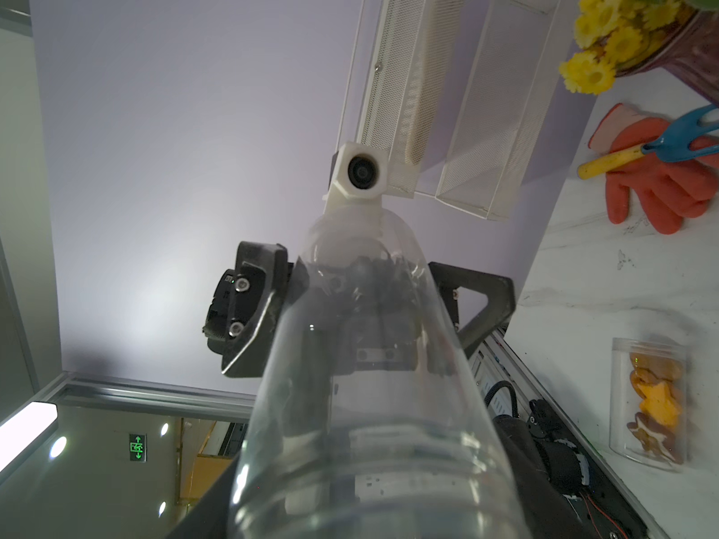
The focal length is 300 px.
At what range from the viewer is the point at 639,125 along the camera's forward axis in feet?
1.35

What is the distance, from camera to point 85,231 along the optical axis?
60.7cm

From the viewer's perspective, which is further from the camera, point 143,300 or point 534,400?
point 143,300

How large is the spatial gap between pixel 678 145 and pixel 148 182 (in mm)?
817

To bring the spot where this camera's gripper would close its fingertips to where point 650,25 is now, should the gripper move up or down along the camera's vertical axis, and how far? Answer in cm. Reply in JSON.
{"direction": "up", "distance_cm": 21.0}

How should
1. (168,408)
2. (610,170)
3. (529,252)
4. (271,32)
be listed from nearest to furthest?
(610,170) → (271,32) → (529,252) → (168,408)

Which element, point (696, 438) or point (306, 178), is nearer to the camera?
point (696, 438)

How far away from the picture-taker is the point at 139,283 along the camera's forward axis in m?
0.65

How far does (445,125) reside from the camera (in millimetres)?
546

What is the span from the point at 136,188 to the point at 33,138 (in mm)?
326

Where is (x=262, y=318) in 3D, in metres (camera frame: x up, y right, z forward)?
(-0.018, -0.038, 0.121)

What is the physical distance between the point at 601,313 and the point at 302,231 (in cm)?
52.8

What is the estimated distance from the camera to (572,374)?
47.6 centimetres

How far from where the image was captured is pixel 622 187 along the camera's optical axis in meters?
0.42

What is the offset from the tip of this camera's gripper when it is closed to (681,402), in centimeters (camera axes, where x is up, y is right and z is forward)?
(-8.8, 34.9, 22.0)

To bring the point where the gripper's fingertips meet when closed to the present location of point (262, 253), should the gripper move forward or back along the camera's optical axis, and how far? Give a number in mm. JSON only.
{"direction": "forward", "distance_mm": 36}

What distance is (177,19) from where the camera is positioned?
0.49m

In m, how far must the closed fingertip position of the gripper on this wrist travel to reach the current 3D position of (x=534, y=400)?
0.55

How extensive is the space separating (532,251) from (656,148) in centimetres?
30.0

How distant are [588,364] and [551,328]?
92 millimetres

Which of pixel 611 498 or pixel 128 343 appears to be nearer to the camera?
pixel 611 498

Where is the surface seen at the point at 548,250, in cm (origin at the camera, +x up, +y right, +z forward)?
(3.5, 37.0, 57.0)

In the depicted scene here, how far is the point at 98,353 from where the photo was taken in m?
0.70

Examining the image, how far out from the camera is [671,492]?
32.6 cm

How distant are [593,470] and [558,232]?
1.178 ft

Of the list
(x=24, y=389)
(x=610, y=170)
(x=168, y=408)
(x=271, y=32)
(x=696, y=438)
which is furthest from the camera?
(x=24, y=389)

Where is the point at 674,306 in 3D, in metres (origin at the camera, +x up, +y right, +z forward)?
(-0.042, 0.383, 0.348)
